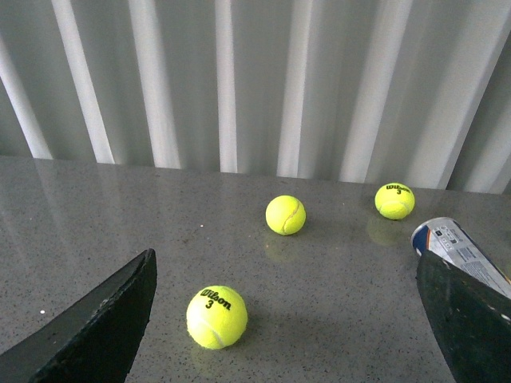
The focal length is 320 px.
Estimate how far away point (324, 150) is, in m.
0.706
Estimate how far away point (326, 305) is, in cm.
42.3
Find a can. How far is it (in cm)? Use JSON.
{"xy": [441, 234], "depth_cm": 41.6}
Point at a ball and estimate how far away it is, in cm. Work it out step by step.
Location: (217, 317)
Edges: (216, 286), (216, 349)
Apparent span = 349 − 286 = 63 px
Real span ≈ 6.5 cm
Distance = focal length × real span ÷ apparent span = 320 × 6.5 ÷ 63 = 33.0 cm
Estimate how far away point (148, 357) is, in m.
0.347
